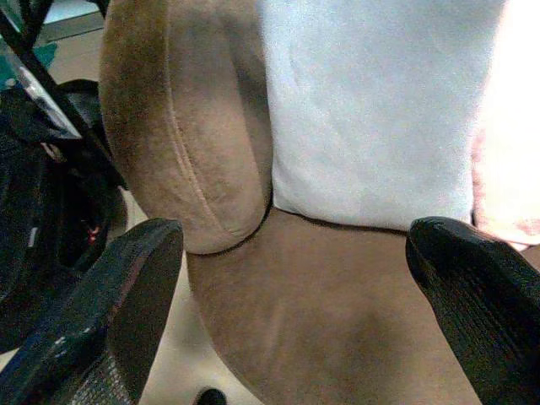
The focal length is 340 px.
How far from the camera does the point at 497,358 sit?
6.7 centimetres

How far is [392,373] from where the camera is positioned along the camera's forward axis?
0.34 meters

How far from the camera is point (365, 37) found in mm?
288

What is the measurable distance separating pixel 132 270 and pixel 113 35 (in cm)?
37.9

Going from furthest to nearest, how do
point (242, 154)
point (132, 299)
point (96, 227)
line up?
point (96, 227)
point (242, 154)
point (132, 299)

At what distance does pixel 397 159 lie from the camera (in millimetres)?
356

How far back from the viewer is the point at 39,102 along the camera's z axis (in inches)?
36.95

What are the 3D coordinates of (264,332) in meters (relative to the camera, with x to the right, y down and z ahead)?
(-0.005, 0.153, 0.395)

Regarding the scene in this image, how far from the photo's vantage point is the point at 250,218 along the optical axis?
45.5cm

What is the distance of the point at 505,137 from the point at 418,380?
0.26 metres

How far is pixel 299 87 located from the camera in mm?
353

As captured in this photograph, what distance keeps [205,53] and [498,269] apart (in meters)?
0.37

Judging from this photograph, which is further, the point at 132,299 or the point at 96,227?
the point at 96,227

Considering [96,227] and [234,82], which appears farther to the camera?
[96,227]

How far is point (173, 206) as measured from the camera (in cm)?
35.6

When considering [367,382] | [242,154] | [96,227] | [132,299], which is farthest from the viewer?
[96,227]

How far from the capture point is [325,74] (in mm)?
328

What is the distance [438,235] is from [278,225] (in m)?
0.39

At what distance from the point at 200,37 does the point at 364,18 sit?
178 mm

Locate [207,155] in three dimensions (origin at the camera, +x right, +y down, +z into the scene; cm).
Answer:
(-6.6, -4.9, 37.2)

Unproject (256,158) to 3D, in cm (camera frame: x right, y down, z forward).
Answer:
(-1.7, -5.6, 45.5)

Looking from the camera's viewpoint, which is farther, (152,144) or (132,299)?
(152,144)

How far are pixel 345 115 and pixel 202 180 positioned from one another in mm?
163
